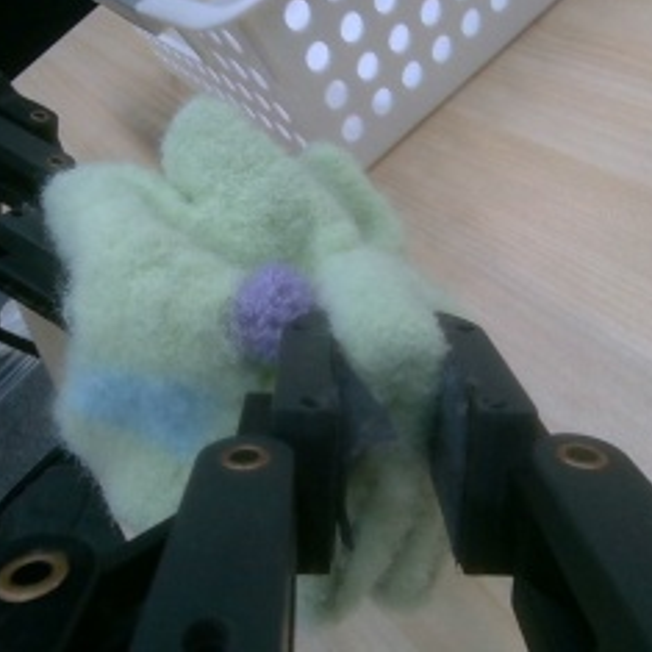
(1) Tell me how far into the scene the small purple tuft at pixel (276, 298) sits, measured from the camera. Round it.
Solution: The small purple tuft at pixel (276, 298) appears at a camera distance of 9 cm.
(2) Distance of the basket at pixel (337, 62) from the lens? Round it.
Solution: From the viewpoint of this photo, the basket at pixel (337, 62) is 20 cm away.
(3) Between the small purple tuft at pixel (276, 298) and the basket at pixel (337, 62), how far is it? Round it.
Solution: The distance of the basket at pixel (337, 62) from the small purple tuft at pixel (276, 298) is about 14 cm.
